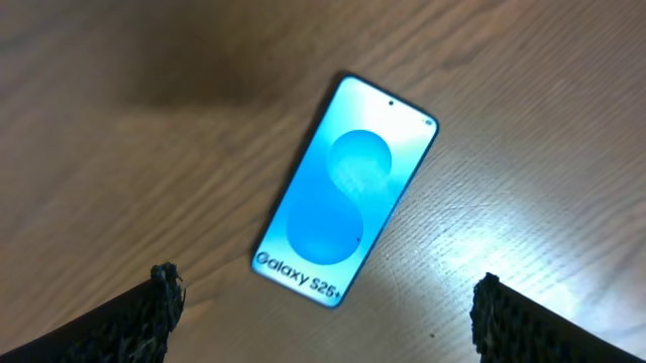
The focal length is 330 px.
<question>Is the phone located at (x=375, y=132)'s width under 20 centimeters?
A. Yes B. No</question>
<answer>A. Yes</answer>
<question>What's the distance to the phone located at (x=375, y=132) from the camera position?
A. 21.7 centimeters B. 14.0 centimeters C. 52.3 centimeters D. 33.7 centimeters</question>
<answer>A. 21.7 centimeters</answer>
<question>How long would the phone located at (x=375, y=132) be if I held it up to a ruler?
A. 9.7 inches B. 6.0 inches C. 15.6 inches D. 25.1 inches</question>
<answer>B. 6.0 inches</answer>
